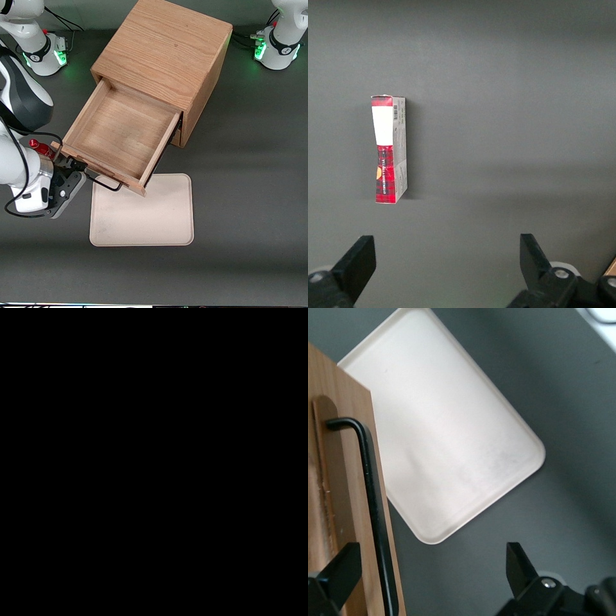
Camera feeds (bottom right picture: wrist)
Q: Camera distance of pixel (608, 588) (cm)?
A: Around 9.2 cm.
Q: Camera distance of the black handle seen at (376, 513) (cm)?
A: Around 16.4 cm.
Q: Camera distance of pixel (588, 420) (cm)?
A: Around 43.2 cm.
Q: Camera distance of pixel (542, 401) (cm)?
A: Around 44.0 cm.
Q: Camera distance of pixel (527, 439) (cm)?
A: Around 44.2 cm.
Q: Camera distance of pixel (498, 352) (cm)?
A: Around 44.9 cm.
